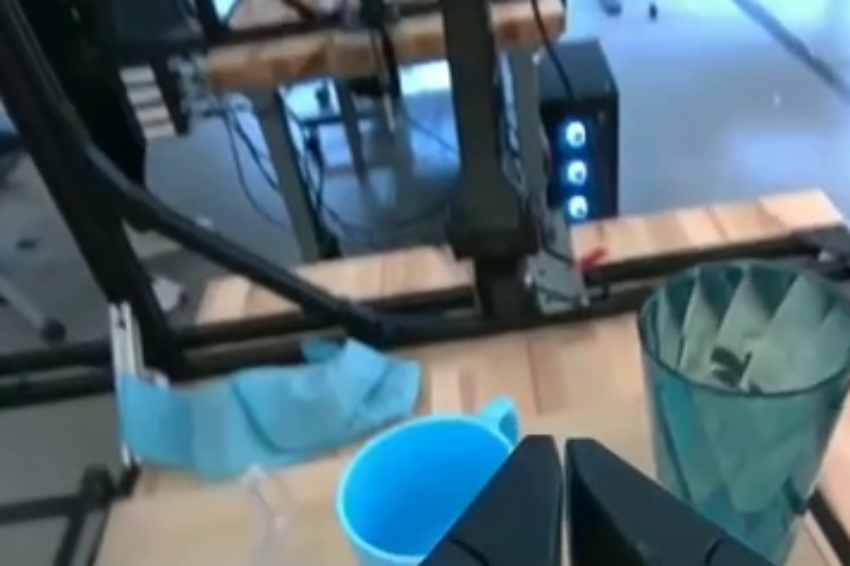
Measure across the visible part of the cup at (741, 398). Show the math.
True size ≈ 7.8 cm
Endpoints: (642, 362), (831, 431)
Apparent size = √((831 - 642)² + (431 - 362)²) = 201 px
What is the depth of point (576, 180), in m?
2.318
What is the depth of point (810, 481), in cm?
33.7
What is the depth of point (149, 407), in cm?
72.2
